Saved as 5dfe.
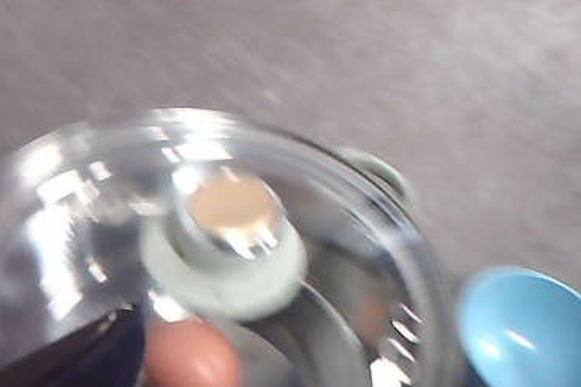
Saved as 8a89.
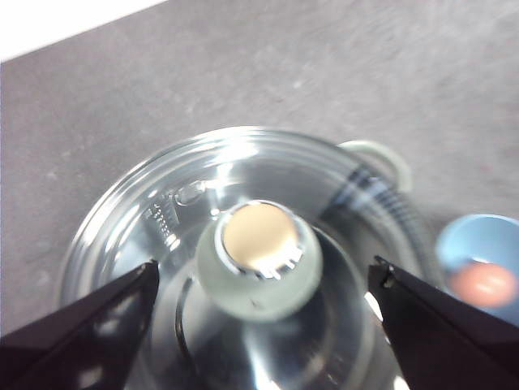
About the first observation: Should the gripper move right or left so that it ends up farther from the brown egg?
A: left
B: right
B
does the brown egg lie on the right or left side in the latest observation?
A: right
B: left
A
